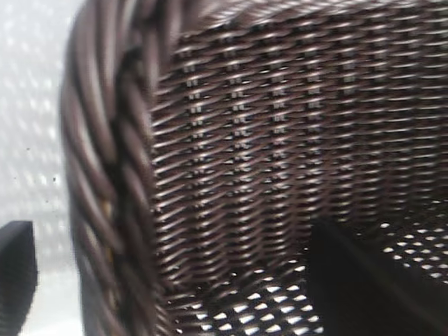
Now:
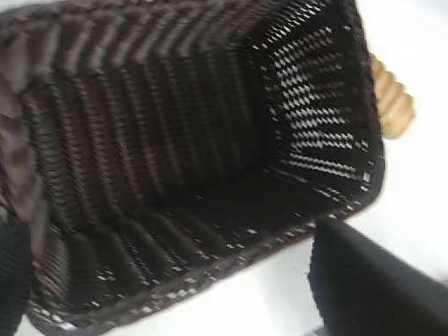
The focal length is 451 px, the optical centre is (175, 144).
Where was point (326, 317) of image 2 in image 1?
on the gripper
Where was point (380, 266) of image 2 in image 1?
on the gripper
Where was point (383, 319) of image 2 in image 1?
on the gripper
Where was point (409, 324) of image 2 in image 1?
on the gripper
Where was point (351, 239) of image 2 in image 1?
on the gripper
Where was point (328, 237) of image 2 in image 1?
on the gripper
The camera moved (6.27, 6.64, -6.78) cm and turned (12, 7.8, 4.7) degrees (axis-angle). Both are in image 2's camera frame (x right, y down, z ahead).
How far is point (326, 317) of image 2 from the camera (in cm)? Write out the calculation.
Same point in image 1: it moves with the camera, so can't triangulate
Estimated depth ≈ 11.8 cm
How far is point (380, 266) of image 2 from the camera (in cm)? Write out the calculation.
Same point in image 1: it moves with the camera, so can't triangulate
Estimated depth ≈ 9.7 cm
